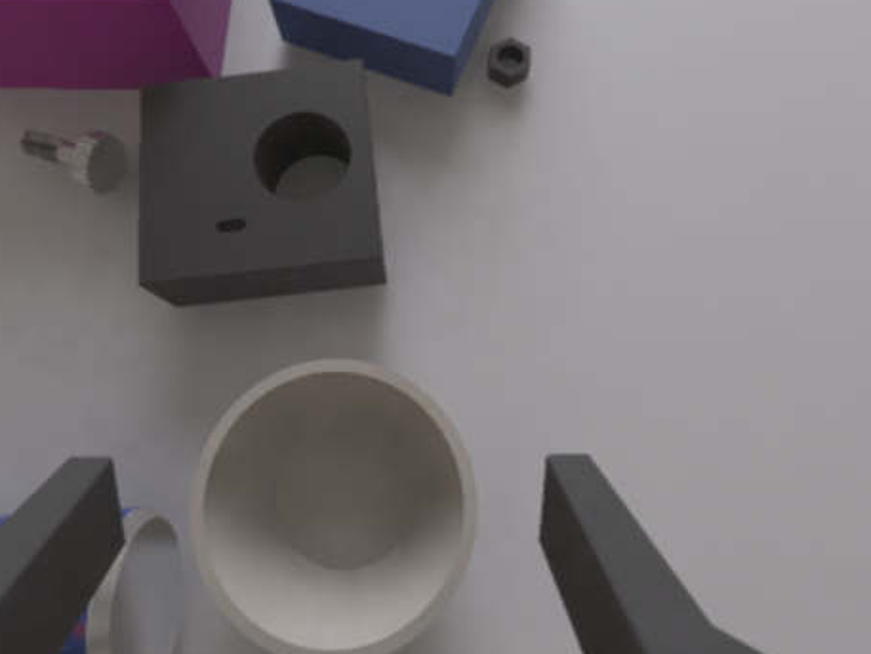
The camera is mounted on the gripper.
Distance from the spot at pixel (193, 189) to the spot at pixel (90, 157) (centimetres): 5.9
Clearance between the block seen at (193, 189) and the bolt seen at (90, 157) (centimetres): 2.1
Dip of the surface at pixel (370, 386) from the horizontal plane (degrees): 68
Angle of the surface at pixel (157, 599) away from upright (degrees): 0
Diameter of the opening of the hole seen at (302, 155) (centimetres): 4.1
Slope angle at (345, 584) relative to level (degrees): 62
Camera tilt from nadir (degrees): 12
